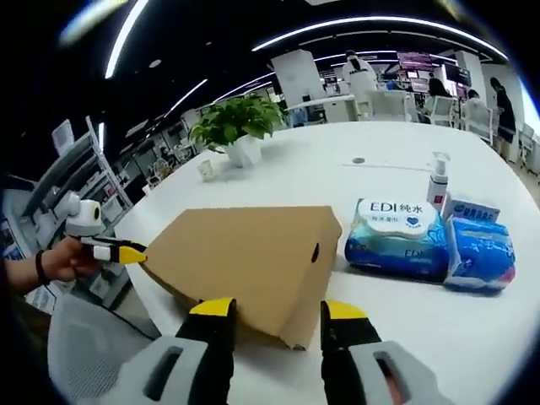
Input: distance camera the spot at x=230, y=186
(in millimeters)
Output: 609 millimeters
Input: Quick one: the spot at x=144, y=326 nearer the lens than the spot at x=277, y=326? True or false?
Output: False
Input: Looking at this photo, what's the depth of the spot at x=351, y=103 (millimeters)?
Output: 2490 millimeters
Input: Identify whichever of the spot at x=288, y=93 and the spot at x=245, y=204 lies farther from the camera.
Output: The spot at x=288, y=93
